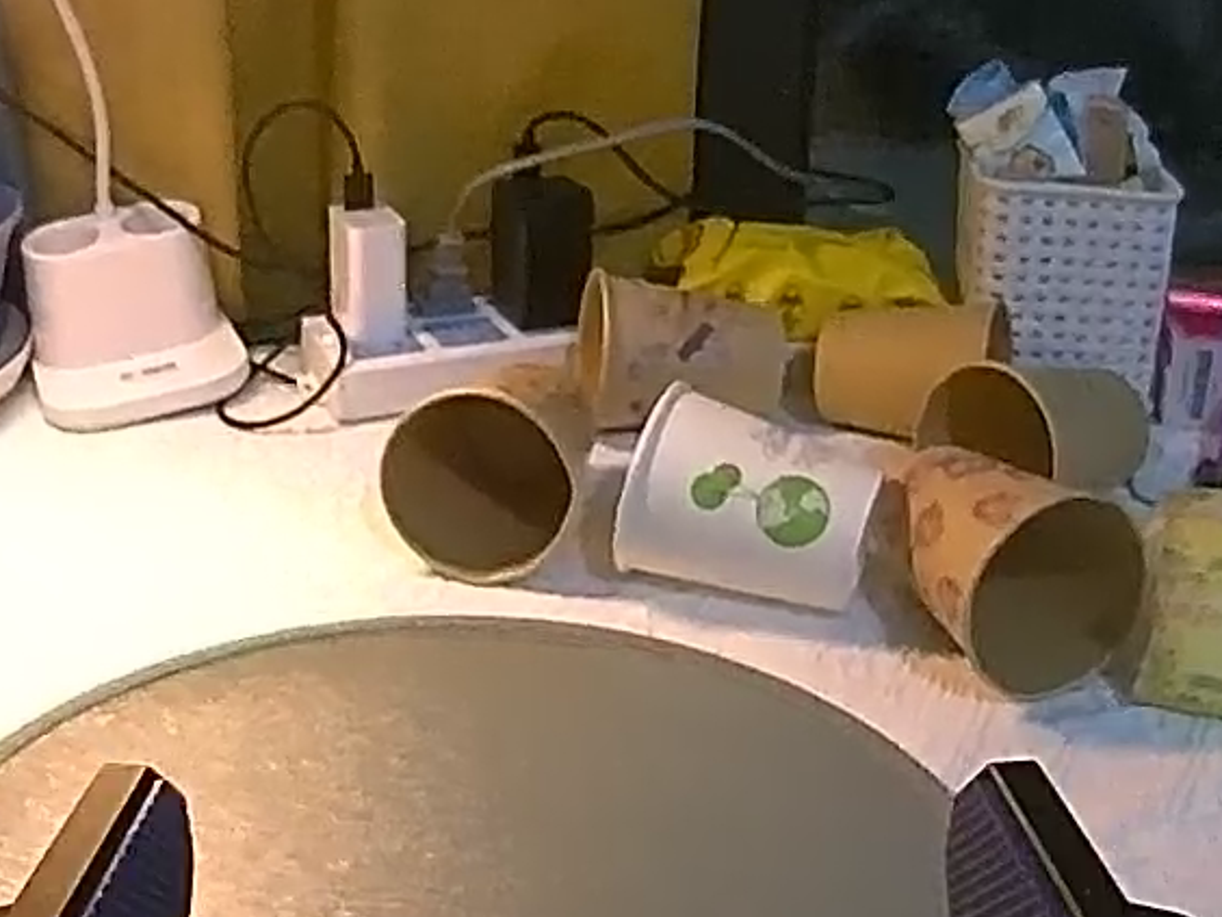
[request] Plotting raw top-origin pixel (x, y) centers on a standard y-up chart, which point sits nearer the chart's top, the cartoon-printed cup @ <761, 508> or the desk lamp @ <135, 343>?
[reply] the cartoon-printed cup
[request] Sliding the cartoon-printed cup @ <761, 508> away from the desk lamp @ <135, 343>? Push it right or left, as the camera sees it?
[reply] right
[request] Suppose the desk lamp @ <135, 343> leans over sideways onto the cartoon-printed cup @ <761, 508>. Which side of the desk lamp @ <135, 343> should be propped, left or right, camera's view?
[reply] right
